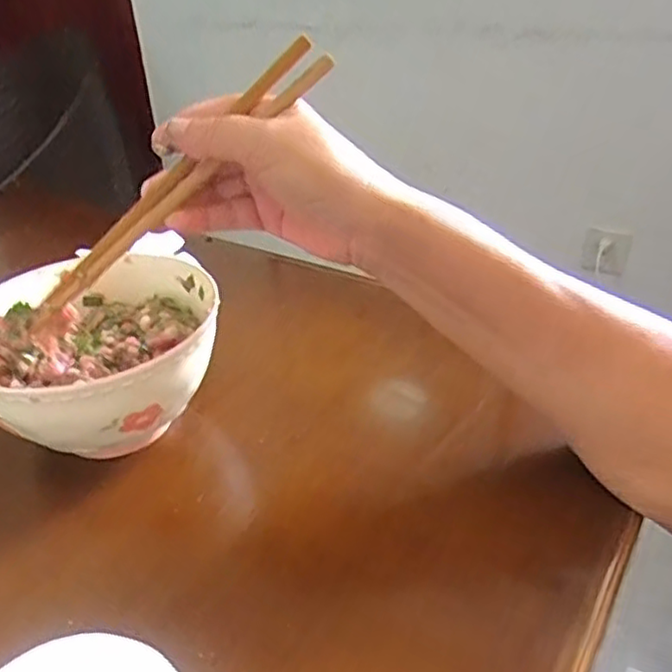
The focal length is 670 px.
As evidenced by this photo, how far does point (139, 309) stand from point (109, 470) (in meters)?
0.106

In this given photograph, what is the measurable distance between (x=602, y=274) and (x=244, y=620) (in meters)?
1.450

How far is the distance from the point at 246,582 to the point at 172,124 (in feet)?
0.773

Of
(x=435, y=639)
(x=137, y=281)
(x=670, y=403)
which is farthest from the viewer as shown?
(x=137, y=281)

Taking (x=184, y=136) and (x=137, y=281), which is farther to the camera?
(x=137, y=281)

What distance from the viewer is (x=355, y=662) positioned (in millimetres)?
281

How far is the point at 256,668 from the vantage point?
0.928ft

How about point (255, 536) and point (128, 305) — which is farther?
point (128, 305)

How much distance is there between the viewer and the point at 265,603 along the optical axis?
31.1 centimetres

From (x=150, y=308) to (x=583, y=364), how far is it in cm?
26.4

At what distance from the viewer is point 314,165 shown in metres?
0.320

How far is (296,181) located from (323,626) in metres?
0.209

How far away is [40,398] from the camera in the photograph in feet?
1.062

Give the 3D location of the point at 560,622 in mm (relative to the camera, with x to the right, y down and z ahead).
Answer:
(98, 125, 291)

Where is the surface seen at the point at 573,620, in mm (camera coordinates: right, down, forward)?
(103, 124, 290)

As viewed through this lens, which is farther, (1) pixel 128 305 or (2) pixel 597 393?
(1) pixel 128 305

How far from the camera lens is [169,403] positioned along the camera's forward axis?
364mm

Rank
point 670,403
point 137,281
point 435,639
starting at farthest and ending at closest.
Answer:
point 137,281 → point 670,403 → point 435,639

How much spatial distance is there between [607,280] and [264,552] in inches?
56.92

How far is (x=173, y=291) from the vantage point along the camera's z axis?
43.4cm

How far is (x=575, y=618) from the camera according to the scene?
29.0 centimetres

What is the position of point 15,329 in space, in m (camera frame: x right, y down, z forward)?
(-0.177, -0.004, 0.367)

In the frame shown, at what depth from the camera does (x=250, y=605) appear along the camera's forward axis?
0.311 meters
